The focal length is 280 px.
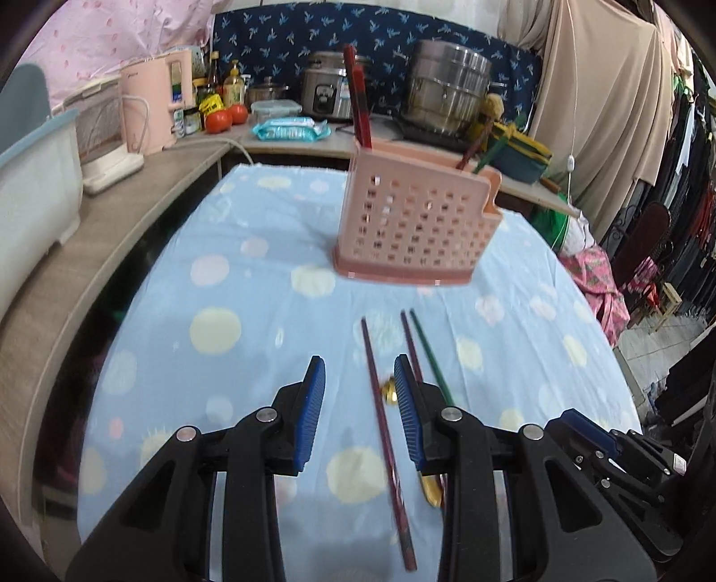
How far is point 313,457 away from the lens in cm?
17.7

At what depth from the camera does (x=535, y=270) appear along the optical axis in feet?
1.354

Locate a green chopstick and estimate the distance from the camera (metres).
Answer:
(430, 354), 0.260 metres

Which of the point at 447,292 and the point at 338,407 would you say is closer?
the point at 338,407

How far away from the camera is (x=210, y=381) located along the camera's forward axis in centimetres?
20.0

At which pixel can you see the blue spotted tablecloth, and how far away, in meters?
(215,287), 0.268 meters

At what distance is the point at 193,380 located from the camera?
196 millimetres

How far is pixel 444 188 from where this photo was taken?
243 millimetres

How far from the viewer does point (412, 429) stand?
8.0 centimetres

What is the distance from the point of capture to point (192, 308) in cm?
24.4

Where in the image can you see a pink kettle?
(152, 103)

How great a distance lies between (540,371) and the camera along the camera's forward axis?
26.1 cm

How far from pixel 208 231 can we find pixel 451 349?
13.20 inches

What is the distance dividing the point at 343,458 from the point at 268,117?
2.696 ft

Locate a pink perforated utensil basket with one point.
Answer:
[412,228]

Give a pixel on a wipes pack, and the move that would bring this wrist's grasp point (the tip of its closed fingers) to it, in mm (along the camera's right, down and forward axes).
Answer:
(291, 129), offset (-168, -439, 461)

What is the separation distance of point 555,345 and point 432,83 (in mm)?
774

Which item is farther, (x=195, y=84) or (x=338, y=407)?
(x=195, y=84)

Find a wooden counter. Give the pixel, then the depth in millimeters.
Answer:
[148, 170], 375 millimeters

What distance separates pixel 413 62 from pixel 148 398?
1004 millimetres

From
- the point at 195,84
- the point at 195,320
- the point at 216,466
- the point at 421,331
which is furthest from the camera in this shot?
the point at 195,84

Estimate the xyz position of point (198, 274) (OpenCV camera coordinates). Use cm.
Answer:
(-18.2, -1.8, 27.5)

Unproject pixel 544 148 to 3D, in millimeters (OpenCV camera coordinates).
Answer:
(650, -497, 706)
